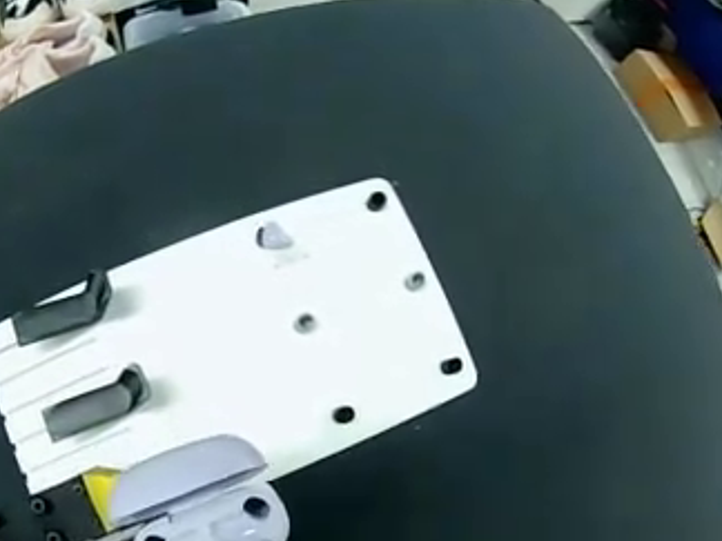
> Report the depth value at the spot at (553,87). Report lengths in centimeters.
45.0
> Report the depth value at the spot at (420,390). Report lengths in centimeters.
29.6
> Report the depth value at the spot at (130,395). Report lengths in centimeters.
22.6
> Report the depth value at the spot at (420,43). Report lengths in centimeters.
41.2
